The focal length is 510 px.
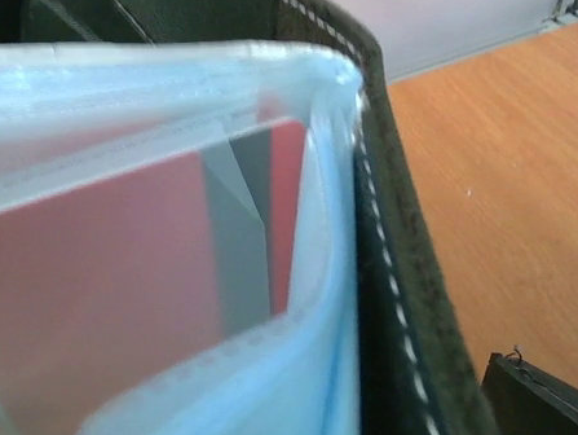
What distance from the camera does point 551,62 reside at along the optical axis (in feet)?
2.106

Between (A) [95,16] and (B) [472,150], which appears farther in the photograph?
(B) [472,150]

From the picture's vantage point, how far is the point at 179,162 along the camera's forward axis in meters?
0.061

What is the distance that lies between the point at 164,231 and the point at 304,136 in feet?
0.072

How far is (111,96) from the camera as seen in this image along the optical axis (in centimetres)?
6.3

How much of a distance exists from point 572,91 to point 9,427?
66.6 cm

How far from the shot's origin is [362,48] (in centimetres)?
7.8

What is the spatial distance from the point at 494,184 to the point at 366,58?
0.488 metres

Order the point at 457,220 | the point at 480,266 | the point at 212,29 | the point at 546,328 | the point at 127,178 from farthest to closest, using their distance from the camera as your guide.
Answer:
the point at 457,220 → the point at 480,266 → the point at 546,328 → the point at 212,29 → the point at 127,178

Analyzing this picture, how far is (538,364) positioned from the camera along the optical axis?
0.402m

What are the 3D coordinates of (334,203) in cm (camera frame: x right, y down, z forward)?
(0.6, -0.2, 6.6)

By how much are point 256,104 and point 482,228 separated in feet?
1.527

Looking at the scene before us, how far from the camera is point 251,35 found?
0.320 feet

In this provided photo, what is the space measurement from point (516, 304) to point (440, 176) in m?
0.157

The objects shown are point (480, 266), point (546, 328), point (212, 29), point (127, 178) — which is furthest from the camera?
point (480, 266)

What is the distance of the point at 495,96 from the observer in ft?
2.016

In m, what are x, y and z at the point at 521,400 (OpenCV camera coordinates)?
(0.037, 0.029, 0.085)

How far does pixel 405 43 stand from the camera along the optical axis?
28.15 inches

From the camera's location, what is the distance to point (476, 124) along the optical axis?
1.923ft

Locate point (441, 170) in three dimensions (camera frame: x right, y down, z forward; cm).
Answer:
(15.8, -5.0, 54.6)

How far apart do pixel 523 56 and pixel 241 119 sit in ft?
2.274

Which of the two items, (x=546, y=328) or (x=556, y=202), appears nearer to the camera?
(x=546, y=328)
